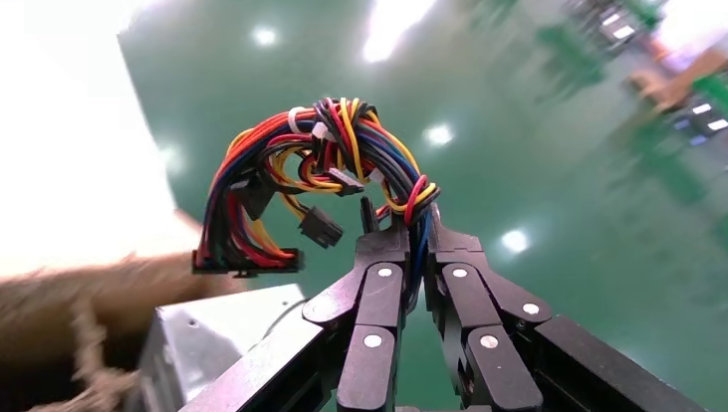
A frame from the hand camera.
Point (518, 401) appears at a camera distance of seven centimetres.
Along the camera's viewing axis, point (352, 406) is seven centimetres out.
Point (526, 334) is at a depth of ten centimetres.
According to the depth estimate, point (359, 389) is eight centimetres from the camera.
